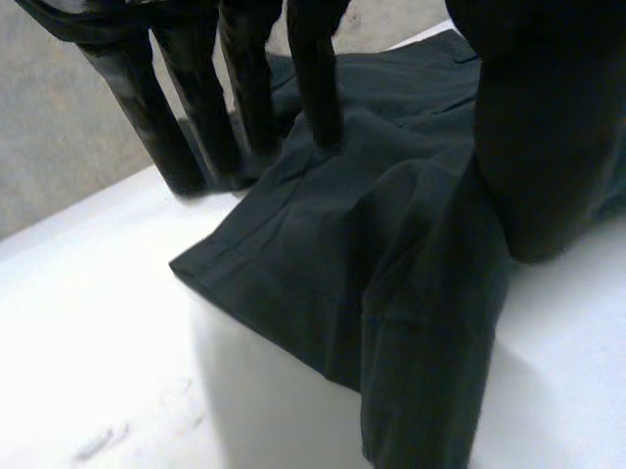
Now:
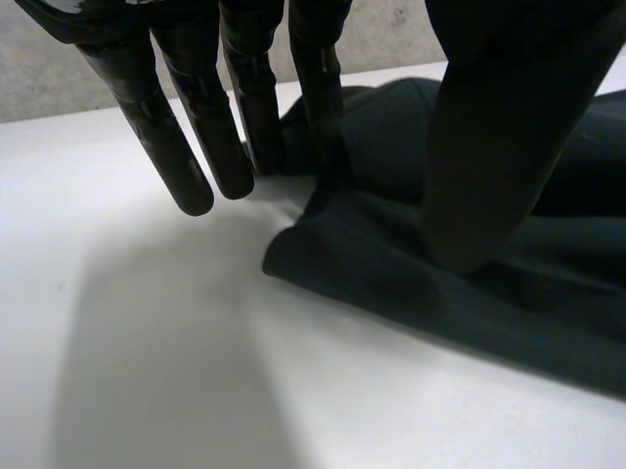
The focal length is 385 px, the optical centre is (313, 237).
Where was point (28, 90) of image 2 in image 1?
[118, 160]
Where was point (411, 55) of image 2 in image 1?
[374, 46]
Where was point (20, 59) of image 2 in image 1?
[110, 142]
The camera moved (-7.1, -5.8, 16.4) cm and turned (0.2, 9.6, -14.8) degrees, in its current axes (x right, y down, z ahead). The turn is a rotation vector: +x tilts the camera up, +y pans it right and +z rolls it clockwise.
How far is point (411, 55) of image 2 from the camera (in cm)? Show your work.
Match in image 1: (374, 46)
Lens distortion: small
Without the rotation = (374, 46) rotated by (-0.2, -9.6, 14.8) degrees = (355, 65)
Shift in x = 355 - 411 = -56 px
Pixels from centre = 355 - 313 = 42 px
Depth = (focal length * move right - pixels from centre * move ahead) / shift = (385 * (-7.1) - 42 * 16.4) / (-56) = (-2733.5 - 688.8) / (-56) = -3422.3 / (-56) = 61.1 cm
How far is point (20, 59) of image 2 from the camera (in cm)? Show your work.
Match in image 1: (110, 142)
Lens distortion: small
Without the rotation = (110, 142) rotated by (-0.2, -9.6, 14.8) degrees = (56, 71)
Shift in x = 56 - 20 = 36 px
Pixels from centre = 56 - 313 = -257 px
Depth = (focal length * move right - pixels from centre * move ahead) / shift = (385 * (-7.1) - (-257) * 16.4) / 36 = (-2733.5 - (-4214.8)) / 36 = 1481.3 / 36 = 41.1 cm
